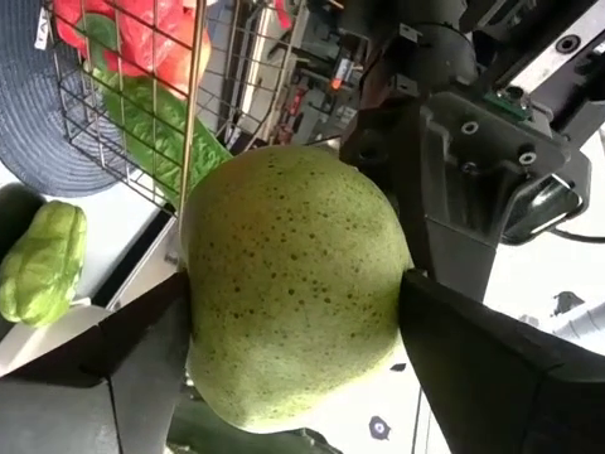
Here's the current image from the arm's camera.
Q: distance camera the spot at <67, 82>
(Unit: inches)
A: Approximately 11.5 inches.
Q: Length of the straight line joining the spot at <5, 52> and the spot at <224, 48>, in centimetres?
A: Approximately 39.2 centimetres.
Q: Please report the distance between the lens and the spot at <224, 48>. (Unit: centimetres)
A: Approximately 58.3 centimetres.
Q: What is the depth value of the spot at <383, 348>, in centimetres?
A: Approximately 10.0 centimetres.
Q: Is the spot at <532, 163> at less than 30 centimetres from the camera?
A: Yes.
